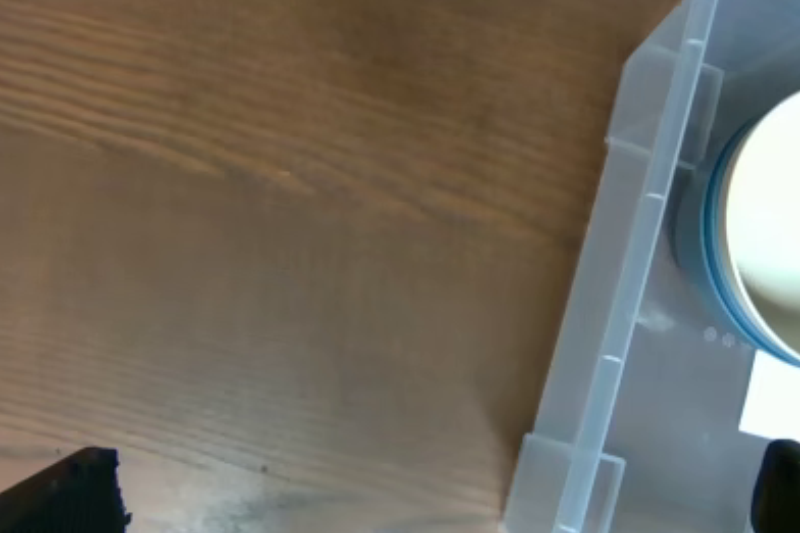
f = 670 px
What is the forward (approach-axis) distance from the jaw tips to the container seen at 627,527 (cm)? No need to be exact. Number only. 25
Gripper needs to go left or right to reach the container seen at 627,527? right
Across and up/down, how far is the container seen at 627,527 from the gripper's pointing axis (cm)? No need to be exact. 14 right / 30 down
